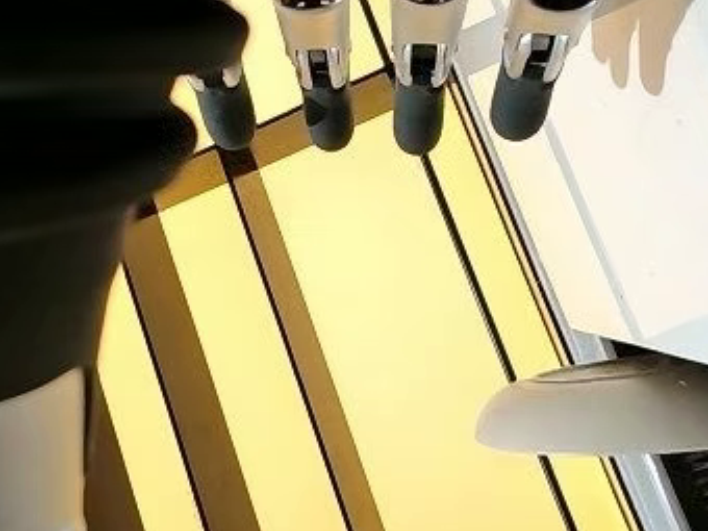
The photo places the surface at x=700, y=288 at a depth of 0.162 m.
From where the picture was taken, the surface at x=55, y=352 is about 0.060 m away.
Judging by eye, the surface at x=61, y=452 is 0.065 m from the camera.
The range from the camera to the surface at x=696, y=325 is 0.175 m.
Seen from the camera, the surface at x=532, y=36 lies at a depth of 0.120 m.
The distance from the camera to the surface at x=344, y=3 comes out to 0.139 m.
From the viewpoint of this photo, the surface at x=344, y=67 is 0.161 m away.
